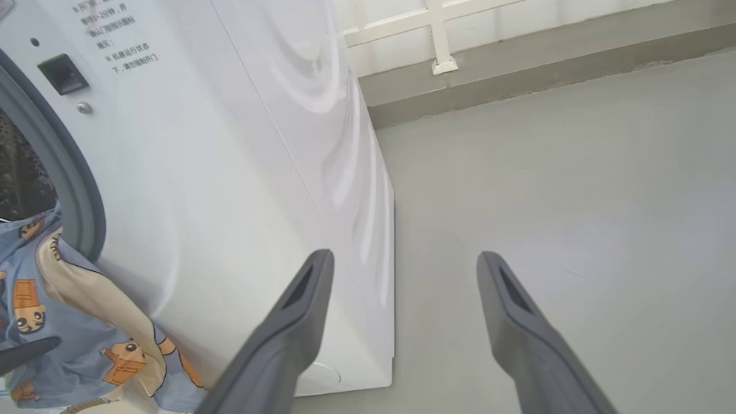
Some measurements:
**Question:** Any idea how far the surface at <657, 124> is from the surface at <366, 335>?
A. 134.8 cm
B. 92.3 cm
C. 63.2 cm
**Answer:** C. 63.2 cm

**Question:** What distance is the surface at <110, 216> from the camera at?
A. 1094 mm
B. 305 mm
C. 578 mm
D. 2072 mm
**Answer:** B. 305 mm

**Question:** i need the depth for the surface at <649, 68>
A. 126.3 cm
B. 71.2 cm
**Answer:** B. 71.2 cm

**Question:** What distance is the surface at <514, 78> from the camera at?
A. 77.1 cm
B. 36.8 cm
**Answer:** A. 77.1 cm

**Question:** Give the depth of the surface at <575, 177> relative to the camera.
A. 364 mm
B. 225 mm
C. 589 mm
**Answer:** C. 589 mm

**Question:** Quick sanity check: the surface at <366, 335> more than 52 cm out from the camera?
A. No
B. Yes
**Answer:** A. No

